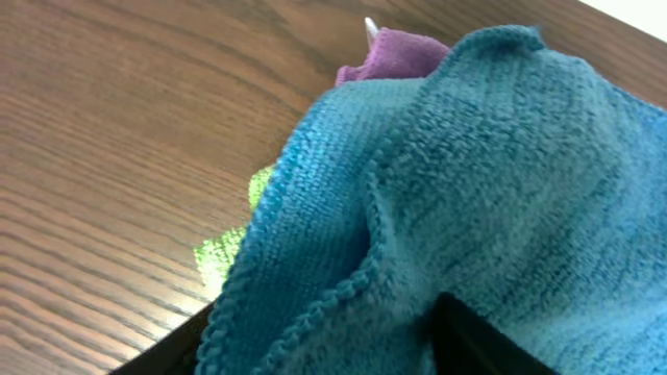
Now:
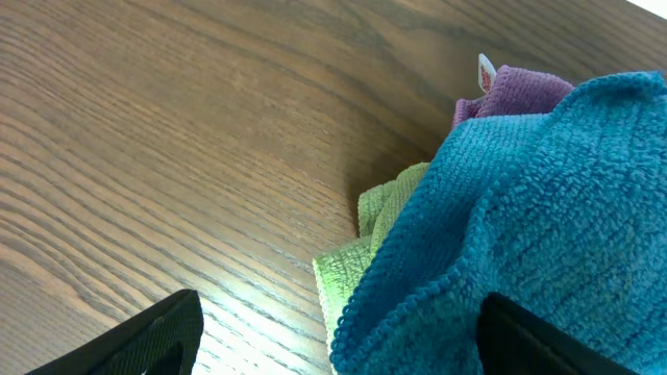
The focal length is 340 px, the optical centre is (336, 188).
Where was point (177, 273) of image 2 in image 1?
[71, 275]
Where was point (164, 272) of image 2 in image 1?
[57, 276]
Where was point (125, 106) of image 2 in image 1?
out of view
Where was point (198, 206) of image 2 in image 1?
[91, 203]
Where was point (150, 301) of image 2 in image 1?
[43, 309]
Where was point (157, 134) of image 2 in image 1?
[38, 129]
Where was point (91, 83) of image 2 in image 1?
out of view
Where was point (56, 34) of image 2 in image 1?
out of view
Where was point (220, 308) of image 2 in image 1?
[123, 308]
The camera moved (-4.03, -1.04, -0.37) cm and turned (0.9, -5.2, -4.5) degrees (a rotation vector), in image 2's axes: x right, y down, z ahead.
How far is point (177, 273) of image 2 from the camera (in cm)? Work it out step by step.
In image 1: (71, 275)
Lens distortion: small
With the camera's turn undone = (71, 275) rotated by (-0.9, 5.2, 4.5) degrees = (111, 256)
Disparity in x = 111 − 177 = -66 px
Pixels from centre = 111 − 336 = -225 px
Depth = (focal length × move right − pixels from centre × move ahead) / disparity = (340 × (-4.03) − (-225) × (-0.37)) / (-66) = (-1370.2 − 83.25) / (-66) = -1453.45 / (-66) = 22.0 cm
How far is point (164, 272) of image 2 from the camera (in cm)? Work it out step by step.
In image 1: (57, 276)
Lens distortion: small
With the camera's turn undone = (57, 276) rotated by (-0.9, 5.2, 4.5) degrees = (99, 256)
Disparity in x = 99 − 164 = -65 px
Pixels from centre = 99 − 336 = -237 px
Depth = (focal length × move right − pixels from centre × move ahead) / disparity = (340 × (-4.03) − (-237) × (-0.37)) / (-65) = (-1370.2 − 87.69) / (-65) = -1457.89 / (-65) = 22.4 cm
